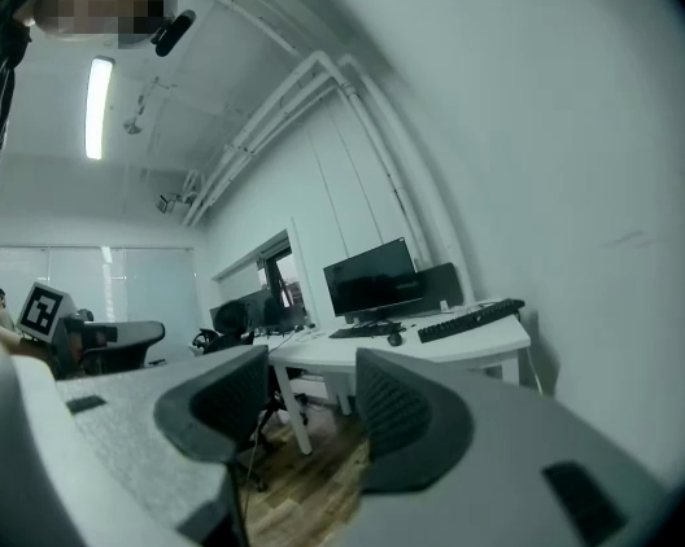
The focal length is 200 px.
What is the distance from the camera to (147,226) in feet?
7.334

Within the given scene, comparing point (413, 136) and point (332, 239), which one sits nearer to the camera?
point (413, 136)

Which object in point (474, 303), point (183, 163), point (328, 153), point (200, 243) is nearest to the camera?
point (474, 303)

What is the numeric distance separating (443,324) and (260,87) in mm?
2941

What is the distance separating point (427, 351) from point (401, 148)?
1.330 meters

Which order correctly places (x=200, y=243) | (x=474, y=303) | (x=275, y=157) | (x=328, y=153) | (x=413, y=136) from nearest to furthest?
(x=474, y=303)
(x=413, y=136)
(x=328, y=153)
(x=275, y=157)
(x=200, y=243)

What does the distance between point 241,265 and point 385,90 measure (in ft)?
9.006

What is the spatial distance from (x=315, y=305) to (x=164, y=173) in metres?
3.748

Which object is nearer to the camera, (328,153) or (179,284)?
(328,153)

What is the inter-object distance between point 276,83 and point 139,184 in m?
2.891

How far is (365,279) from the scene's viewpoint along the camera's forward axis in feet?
4.109

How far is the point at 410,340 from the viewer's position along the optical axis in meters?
0.828

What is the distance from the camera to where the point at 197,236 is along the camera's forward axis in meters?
2.956

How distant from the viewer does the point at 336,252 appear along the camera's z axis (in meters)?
1.631

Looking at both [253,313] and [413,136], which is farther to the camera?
[253,313]

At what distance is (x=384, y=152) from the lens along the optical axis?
1.265 metres

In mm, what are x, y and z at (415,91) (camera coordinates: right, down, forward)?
(593, -1325, 1089)

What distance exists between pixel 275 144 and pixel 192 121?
1.334 m

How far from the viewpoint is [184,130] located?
1.797 m

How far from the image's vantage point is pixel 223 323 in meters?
0.888

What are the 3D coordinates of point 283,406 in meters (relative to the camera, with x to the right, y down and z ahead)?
(-0.485, 1.183, 1.528)

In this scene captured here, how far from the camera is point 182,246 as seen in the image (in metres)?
2.694

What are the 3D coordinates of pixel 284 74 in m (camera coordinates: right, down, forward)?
(-0.607, -2.323, 1.572)
